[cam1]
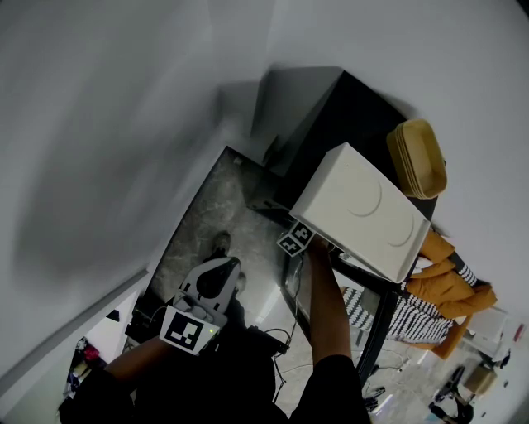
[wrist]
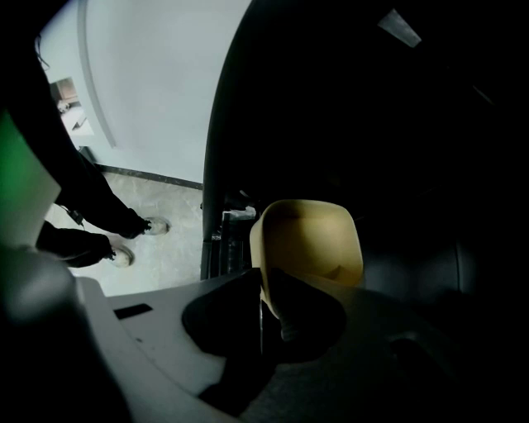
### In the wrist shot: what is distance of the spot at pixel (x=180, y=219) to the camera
68.3 cm

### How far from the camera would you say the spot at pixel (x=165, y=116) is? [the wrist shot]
33.8 cm

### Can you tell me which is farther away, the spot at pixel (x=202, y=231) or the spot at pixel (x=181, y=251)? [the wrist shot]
The spot at pixel (x=202, y=231)

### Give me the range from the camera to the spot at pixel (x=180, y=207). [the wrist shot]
70.6 cm

